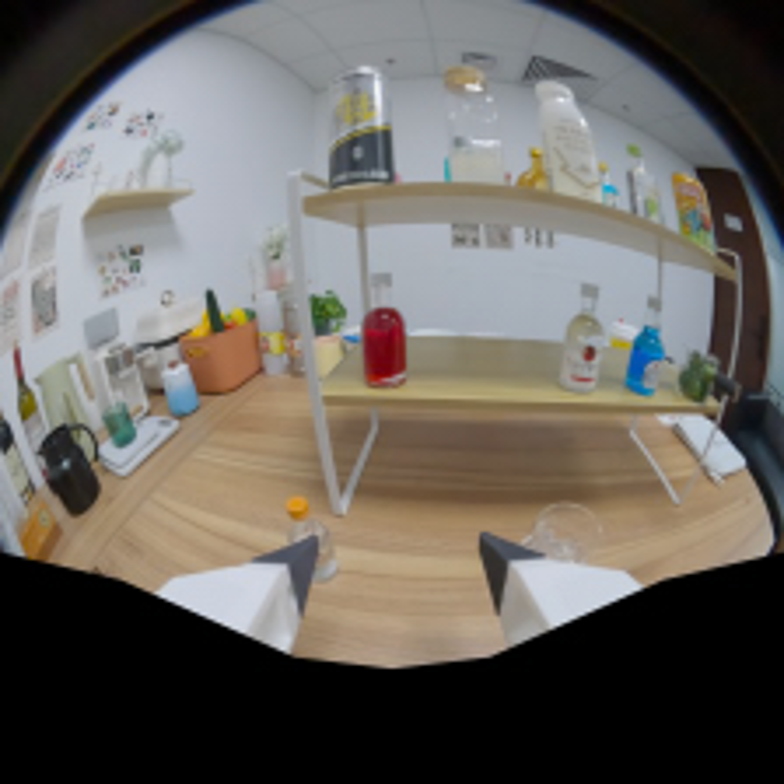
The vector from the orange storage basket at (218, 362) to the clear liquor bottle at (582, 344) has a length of twenty-eight inches.
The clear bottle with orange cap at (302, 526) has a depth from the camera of nine inches.
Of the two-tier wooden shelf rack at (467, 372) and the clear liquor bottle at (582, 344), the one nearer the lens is the clear liquor bottle.
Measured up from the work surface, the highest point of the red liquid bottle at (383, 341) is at ten inches.
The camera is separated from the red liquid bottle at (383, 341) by ten inches.
